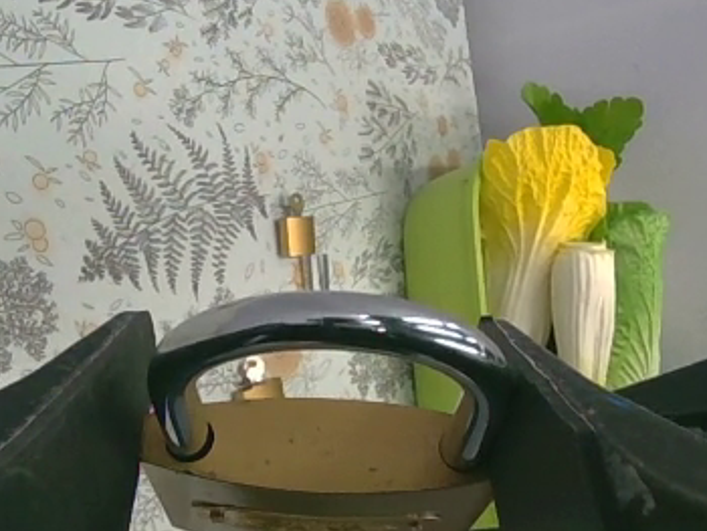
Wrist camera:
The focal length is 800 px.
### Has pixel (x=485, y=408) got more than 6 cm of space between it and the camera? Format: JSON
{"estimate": true}

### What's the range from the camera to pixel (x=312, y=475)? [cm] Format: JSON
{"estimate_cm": 14.1}

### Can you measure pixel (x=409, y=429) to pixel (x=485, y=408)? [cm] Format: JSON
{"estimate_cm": 2.5}

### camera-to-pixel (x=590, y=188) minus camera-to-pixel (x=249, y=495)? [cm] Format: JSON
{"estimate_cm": 48.0}

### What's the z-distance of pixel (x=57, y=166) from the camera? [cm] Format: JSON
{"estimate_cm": 38.5}

